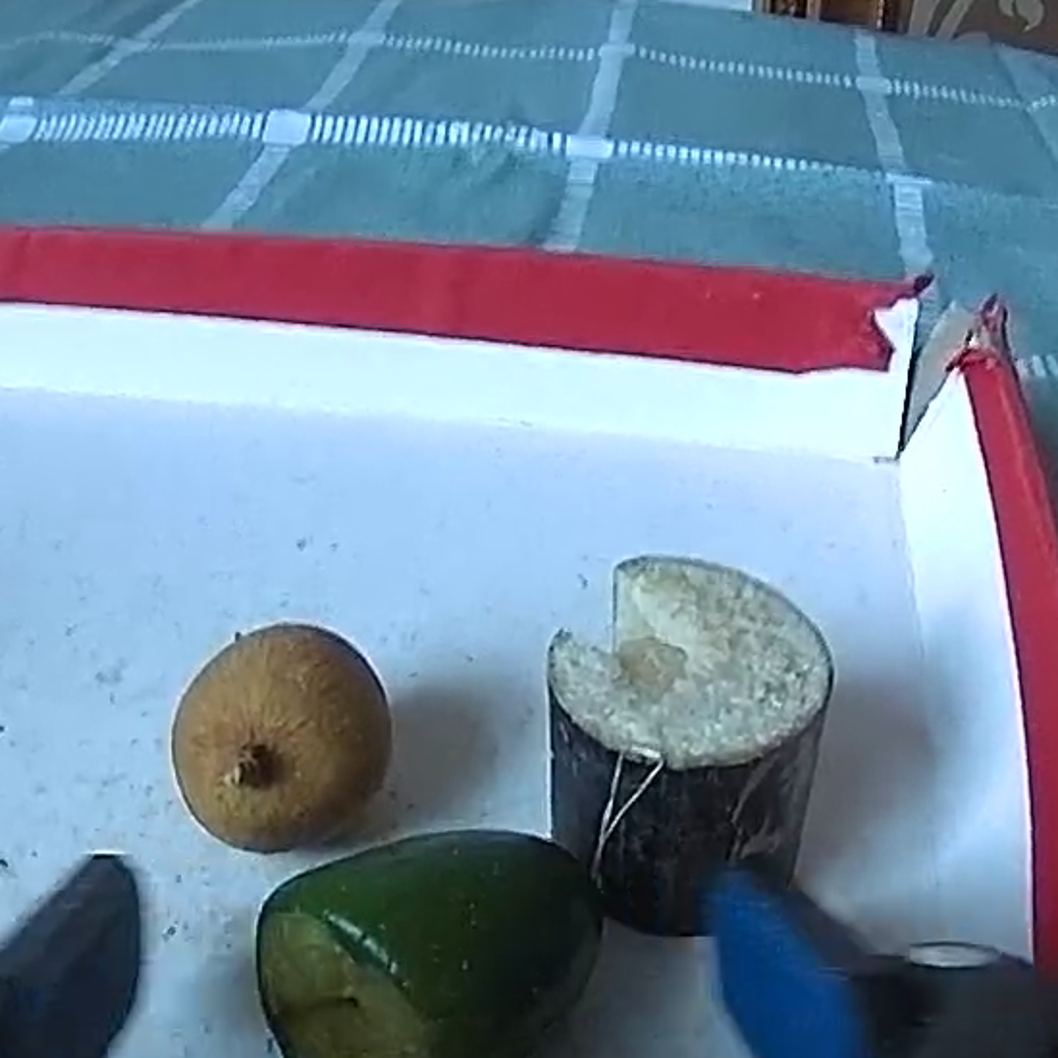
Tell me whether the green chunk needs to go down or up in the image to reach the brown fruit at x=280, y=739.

up

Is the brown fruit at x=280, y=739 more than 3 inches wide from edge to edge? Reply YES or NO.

NO

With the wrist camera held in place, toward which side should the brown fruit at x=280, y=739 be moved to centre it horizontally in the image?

right

